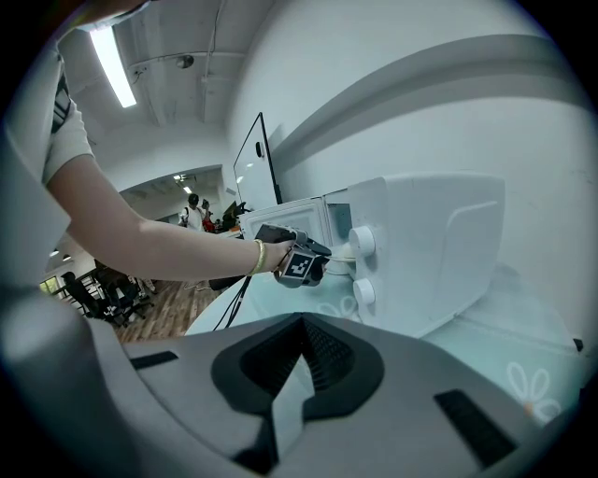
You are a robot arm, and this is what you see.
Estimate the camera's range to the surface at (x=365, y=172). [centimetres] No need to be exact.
I'd estimate 69 cm.
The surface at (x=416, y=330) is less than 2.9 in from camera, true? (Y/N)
N
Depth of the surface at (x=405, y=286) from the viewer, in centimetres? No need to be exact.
Depth: 14 cm.
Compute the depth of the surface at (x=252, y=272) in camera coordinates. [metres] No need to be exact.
0.23 m from the camera.
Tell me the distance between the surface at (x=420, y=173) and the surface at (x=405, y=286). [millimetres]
The distance is about 124 mm.
